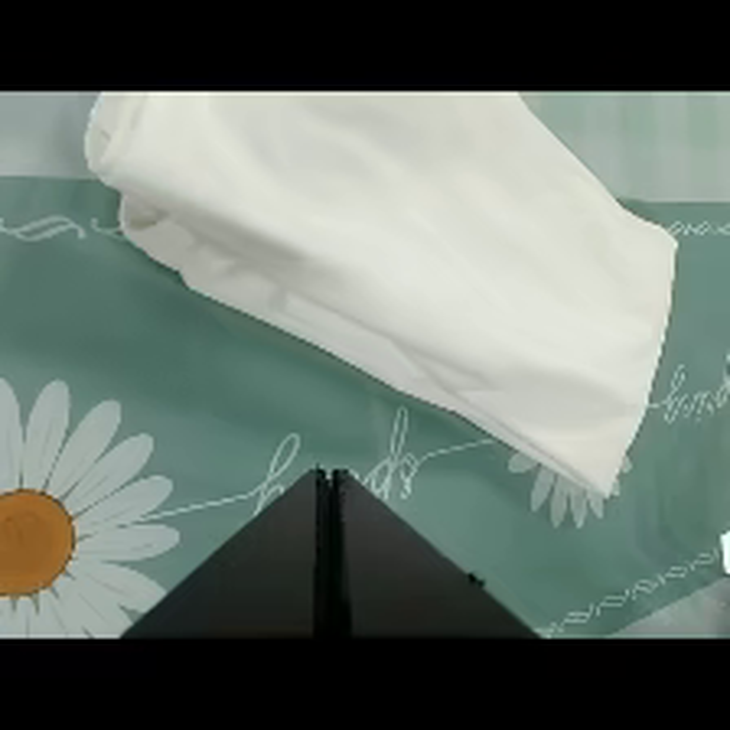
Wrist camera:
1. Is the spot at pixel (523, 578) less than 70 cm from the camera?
yes
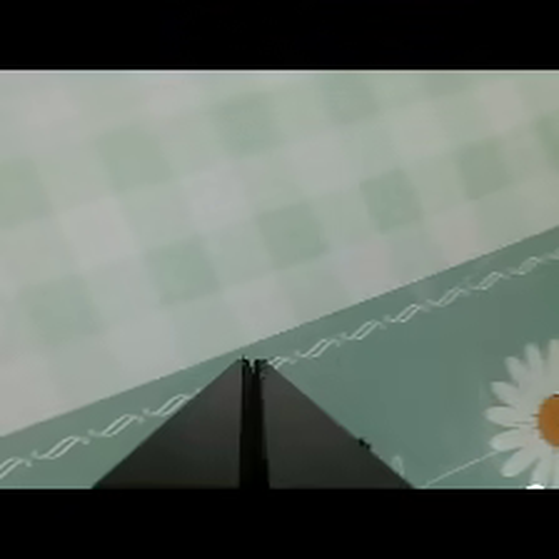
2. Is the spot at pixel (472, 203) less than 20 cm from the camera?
no
